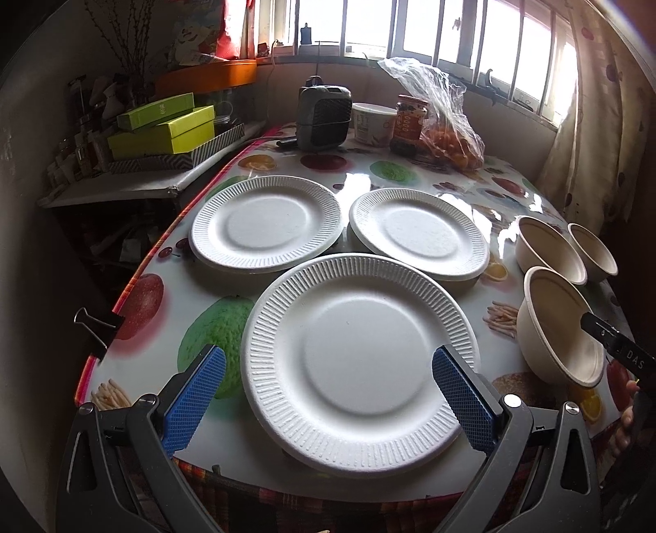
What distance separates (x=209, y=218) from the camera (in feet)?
0.895

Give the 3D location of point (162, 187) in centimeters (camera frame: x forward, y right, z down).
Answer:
(36.8, -29.8, -16.0)

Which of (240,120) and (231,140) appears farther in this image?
(240,120)

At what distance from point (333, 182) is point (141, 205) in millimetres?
737

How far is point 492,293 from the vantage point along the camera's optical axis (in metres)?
0.227

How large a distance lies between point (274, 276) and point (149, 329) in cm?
12.9

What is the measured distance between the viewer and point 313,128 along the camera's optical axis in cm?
40.8

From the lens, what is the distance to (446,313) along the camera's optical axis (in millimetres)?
192

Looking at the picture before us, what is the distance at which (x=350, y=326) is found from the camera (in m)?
0.189

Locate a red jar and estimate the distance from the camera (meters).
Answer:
[410, 123], 0.432 meters

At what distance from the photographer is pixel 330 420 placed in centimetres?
14.2

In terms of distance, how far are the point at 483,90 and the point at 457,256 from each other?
0.699 metres

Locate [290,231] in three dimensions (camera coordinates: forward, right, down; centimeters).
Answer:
(26.9, -3.8, -4.8)

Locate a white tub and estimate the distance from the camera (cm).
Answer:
(373, 123), 47.6 cm

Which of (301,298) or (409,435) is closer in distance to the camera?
(409,435)

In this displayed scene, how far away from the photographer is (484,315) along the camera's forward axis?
20.7 centimetres

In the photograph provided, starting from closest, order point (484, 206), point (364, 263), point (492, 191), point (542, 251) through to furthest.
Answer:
point (364, 263) → point (542, 251) → point (484, 206) → point (492, 191)

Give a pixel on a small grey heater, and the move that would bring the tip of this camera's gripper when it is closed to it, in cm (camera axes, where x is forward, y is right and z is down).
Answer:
(324, 117), offset (27.0, -0.3, -32.6)

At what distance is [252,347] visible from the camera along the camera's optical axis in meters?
0.159

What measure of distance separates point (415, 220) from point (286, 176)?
0.182 metres
